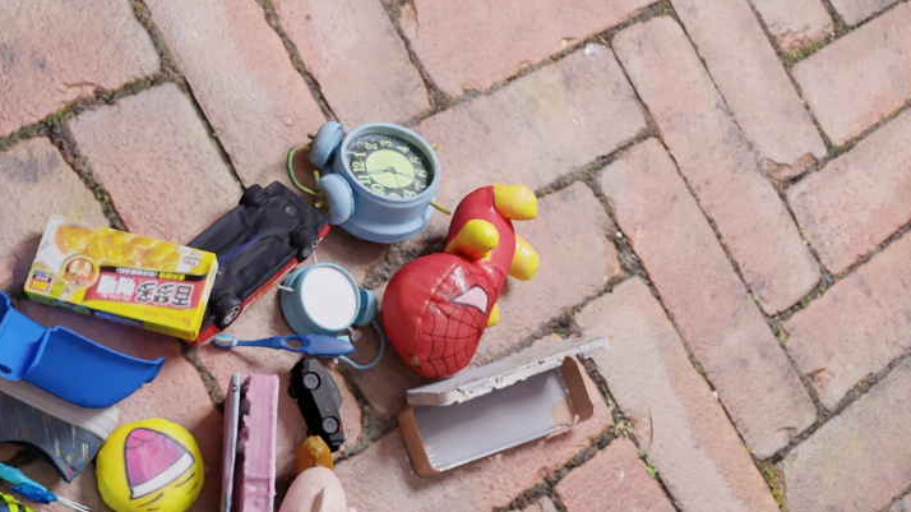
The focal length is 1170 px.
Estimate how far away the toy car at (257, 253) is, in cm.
107.4
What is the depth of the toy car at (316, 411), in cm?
109.0
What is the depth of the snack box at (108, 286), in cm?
101.1
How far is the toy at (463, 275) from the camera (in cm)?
114.8
